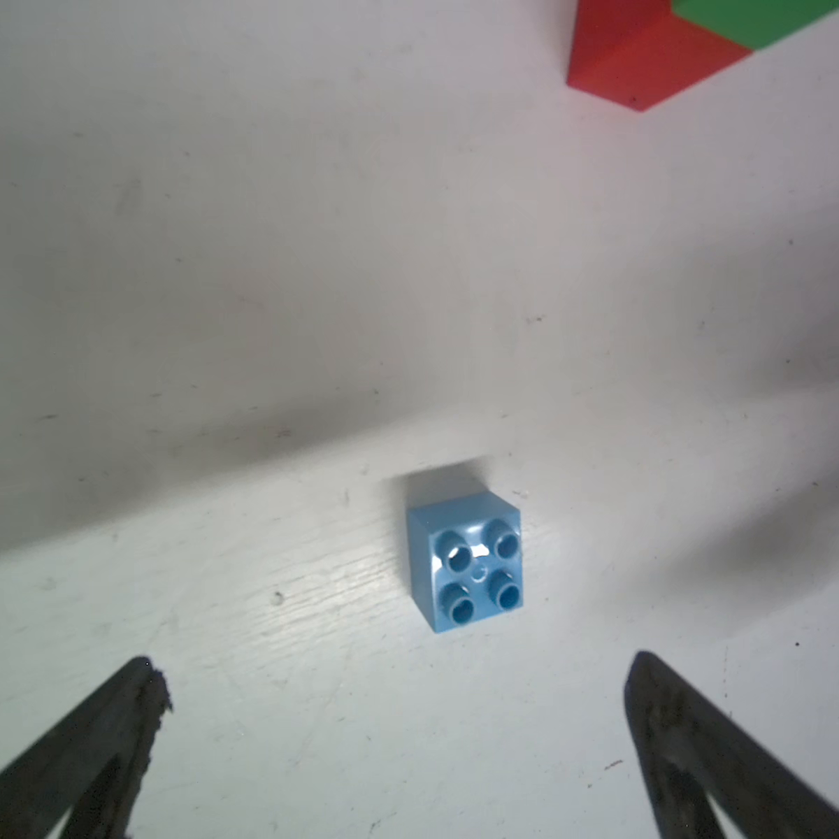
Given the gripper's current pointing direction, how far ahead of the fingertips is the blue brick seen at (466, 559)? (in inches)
1.8in
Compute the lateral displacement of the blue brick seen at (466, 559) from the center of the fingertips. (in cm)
right 2.1cm
